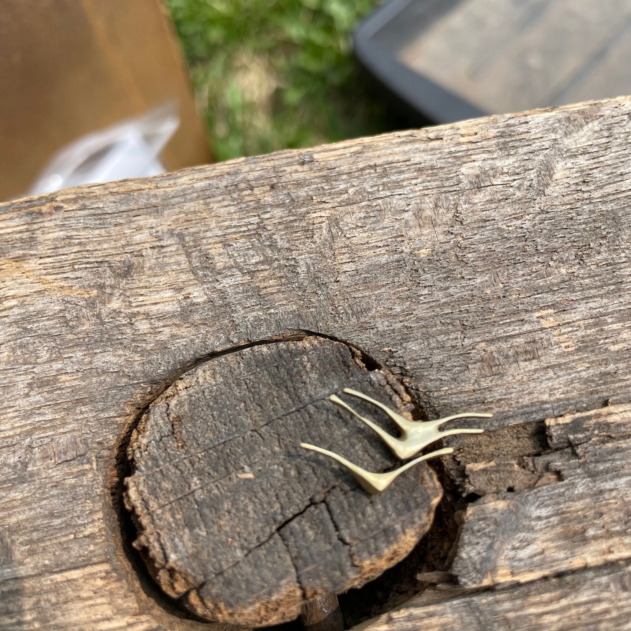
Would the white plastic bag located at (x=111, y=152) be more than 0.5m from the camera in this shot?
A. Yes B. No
B
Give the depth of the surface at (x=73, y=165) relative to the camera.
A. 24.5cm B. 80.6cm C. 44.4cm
A
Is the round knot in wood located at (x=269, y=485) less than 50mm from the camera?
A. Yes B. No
B
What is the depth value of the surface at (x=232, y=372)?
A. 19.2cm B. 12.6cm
B
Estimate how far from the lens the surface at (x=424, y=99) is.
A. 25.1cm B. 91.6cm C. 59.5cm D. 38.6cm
A
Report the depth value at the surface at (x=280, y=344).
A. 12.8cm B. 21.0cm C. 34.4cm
A
